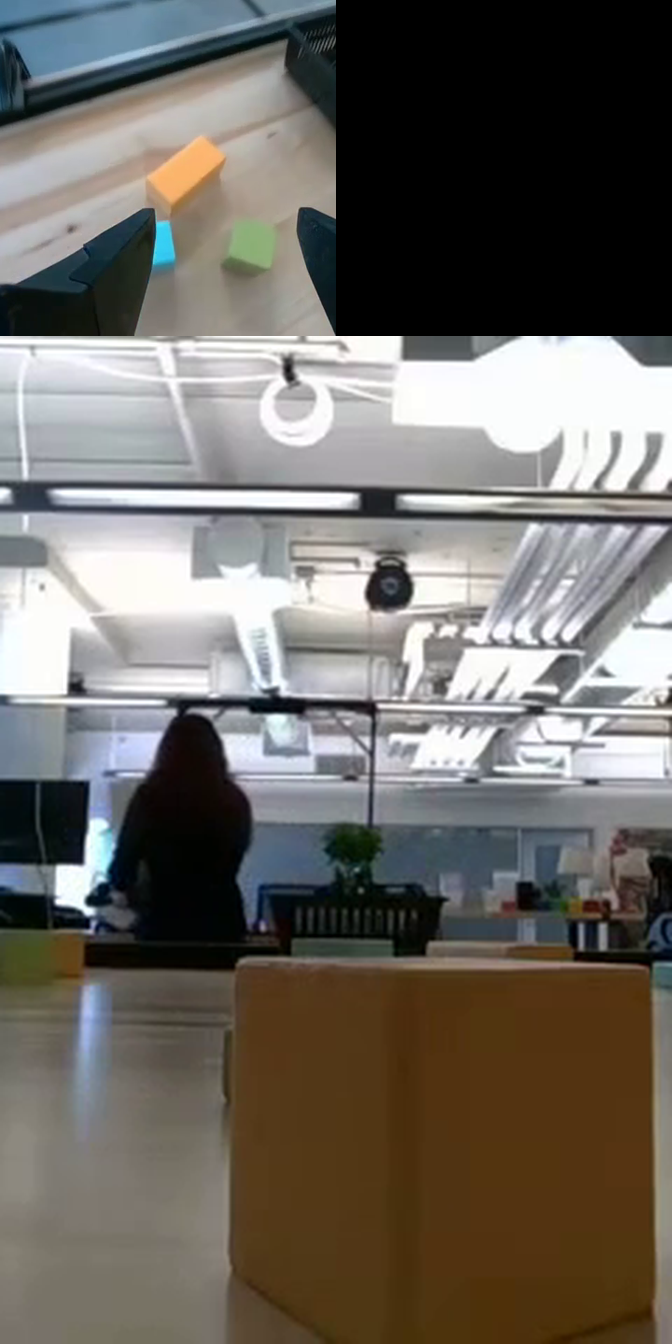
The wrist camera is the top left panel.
How far should the jaws open to grab the green block located at (250, 246) (mm)? Answer in a sentence.
I'd say 32 millimeters.
Could you estimate how far the green block located at (250, 246) is from the camera (mm)? Answer in a sentence.
I'd estimate 214 millimeters.
